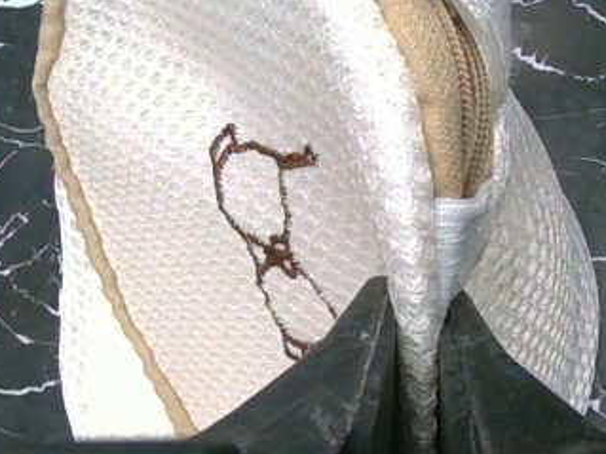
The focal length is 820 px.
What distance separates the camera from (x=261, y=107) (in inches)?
6.11

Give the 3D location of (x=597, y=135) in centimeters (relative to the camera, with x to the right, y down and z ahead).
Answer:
(10.2, -3.1, 27.1)

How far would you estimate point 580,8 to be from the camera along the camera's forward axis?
280 mm

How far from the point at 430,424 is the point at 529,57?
199 millimetres

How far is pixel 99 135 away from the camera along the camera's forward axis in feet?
0.64

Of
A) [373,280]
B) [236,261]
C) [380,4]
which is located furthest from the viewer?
[236,261]

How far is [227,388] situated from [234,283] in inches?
1.03

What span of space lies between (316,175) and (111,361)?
0.09 m

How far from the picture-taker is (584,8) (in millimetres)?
279

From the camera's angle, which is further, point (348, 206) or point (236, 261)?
point (236, 261)

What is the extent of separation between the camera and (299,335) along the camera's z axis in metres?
0.17

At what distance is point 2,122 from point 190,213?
176mm

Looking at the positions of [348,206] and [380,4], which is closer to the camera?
[380,4]

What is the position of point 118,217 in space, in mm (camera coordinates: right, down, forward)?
(-42, -2, 200)

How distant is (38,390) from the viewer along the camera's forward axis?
30.9cm

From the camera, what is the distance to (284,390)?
98mm

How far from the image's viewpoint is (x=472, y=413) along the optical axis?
0.09 meters

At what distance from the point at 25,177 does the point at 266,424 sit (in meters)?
0.26

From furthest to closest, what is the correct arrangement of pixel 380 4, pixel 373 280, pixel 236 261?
1. pixel 236 261
2. pixel 373 280
3. pixel 380 4

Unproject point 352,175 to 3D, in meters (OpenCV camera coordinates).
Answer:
(0.009, -0.009, 0.138)

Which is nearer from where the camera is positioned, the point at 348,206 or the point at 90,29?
the point at 348,206

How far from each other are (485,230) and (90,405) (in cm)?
13.4

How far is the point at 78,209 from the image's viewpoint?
20.6 cm
